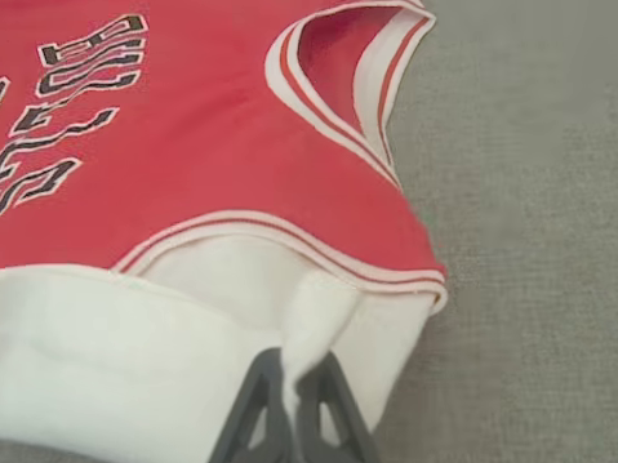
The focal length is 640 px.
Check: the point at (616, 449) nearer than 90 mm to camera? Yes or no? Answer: No
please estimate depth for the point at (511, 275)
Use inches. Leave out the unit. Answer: 9.2
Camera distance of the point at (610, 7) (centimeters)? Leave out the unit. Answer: 33.3
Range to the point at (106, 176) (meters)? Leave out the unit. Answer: 0.259
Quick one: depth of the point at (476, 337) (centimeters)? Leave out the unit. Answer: 22.1
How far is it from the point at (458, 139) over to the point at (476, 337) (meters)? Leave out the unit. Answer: 0.094
